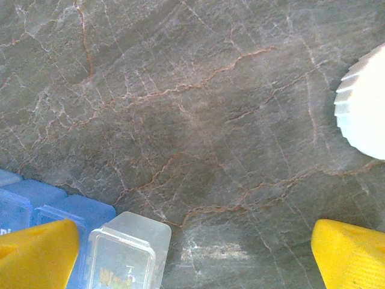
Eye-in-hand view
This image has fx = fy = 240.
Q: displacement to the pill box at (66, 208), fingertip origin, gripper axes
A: left 56mm, up 2mm, forward 10mm
